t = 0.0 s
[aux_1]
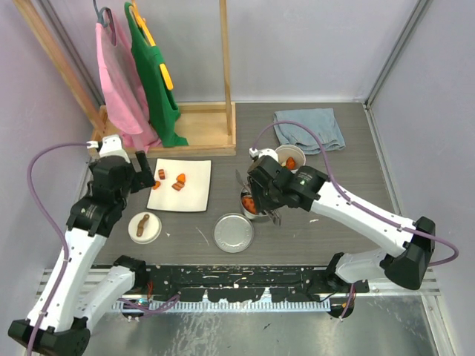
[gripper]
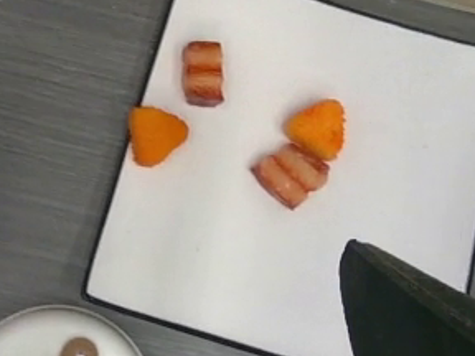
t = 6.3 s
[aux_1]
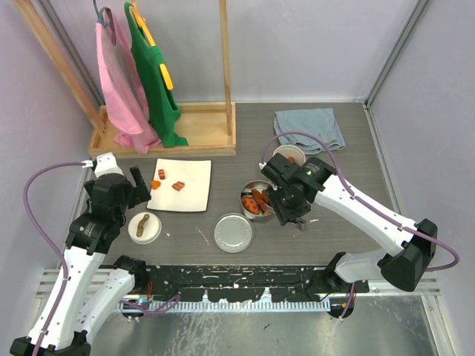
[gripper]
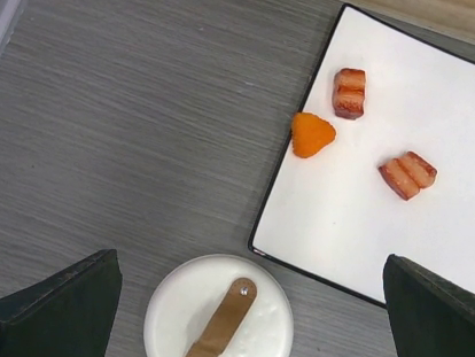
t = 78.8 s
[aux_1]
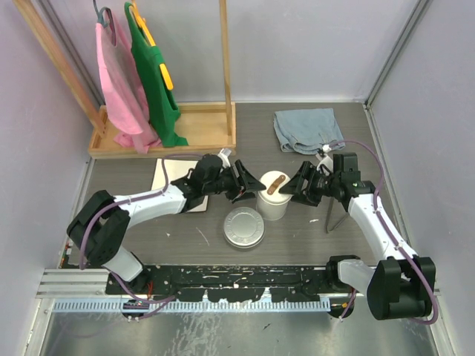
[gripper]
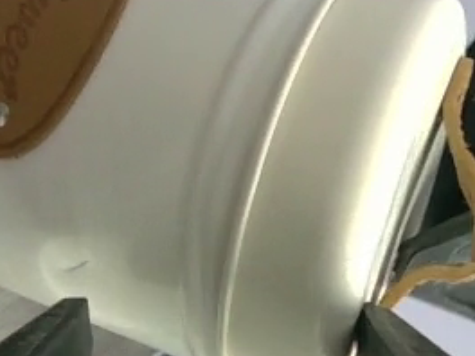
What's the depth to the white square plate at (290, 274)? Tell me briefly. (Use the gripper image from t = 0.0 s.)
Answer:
That's 374 mm.
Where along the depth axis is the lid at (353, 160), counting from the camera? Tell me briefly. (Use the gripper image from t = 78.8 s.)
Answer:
Maybe 122 mm.
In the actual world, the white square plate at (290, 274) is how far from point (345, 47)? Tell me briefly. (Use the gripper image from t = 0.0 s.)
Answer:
Roughly 143 mm in a straight line.
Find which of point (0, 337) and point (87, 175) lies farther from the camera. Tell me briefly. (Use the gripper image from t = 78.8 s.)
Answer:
I think point (0, 337).
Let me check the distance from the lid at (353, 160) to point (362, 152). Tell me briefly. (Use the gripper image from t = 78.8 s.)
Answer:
Around 2 mm.
